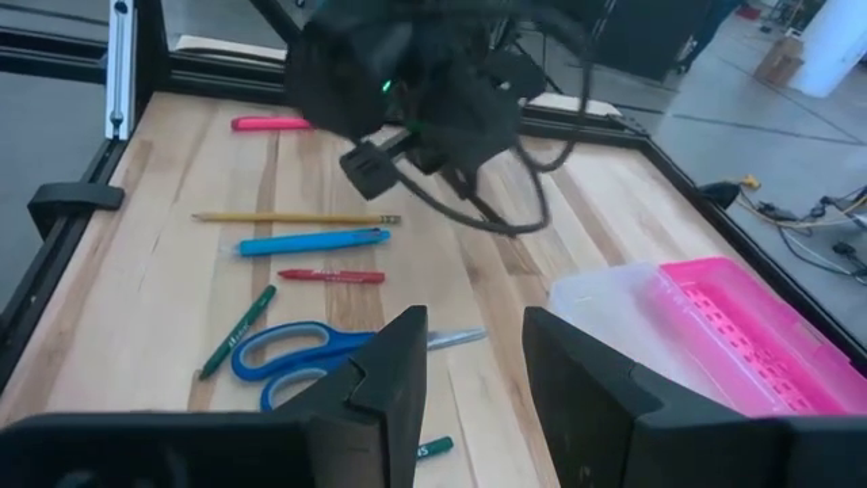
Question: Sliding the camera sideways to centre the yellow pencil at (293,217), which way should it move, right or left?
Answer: left

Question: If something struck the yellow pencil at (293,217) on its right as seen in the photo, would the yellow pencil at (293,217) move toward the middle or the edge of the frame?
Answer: the edge

